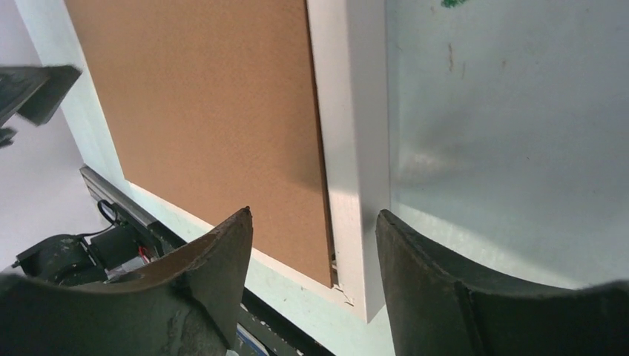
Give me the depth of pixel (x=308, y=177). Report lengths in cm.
15.1 cm
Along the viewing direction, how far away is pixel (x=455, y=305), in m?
0.064 m
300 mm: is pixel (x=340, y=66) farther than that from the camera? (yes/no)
No
